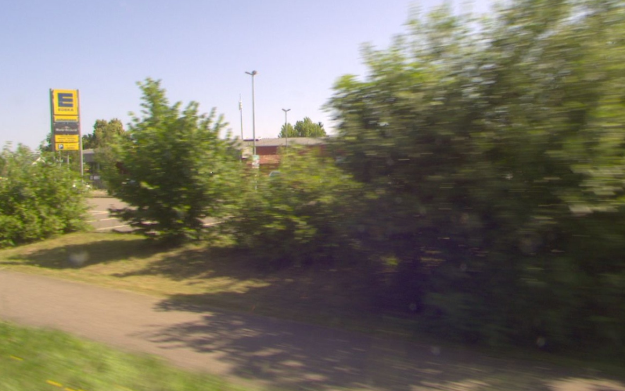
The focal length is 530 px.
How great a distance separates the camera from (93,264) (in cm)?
1097

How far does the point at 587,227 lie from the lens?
15.4 feet

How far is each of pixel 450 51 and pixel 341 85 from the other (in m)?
2.13

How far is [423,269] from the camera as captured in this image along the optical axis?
6.29 metres

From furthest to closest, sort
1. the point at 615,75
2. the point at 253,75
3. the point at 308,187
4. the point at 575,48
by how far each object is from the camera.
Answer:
the point at 253,75, the point at 308,187, the point at 575,48, the point at 615,75

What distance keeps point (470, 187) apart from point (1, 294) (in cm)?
672

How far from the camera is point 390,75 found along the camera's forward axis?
747 centimetres

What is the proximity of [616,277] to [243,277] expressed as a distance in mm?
5944

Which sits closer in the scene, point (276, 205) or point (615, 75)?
point (615, 75)

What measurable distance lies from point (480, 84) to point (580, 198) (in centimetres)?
189

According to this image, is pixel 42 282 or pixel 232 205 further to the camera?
pixel 232 205

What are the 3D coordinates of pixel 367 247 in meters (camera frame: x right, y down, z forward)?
(0.65, 0.58, 6.18)

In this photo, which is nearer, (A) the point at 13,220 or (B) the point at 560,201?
(B) the point at 560,201

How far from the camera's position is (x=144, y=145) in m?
12.0

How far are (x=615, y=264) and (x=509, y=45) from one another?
247cm

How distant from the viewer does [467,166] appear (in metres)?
5.76

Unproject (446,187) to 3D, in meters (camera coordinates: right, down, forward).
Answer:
(1.41, -0.08, 5.46)

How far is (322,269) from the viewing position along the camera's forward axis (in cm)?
909

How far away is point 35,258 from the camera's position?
12.2 metres

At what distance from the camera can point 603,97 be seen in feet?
15.3

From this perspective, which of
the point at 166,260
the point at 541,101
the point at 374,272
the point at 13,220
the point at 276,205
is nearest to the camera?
the point at 541,101

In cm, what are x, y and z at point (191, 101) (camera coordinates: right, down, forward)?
(-244, -182, 1077)

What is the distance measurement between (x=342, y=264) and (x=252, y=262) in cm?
190
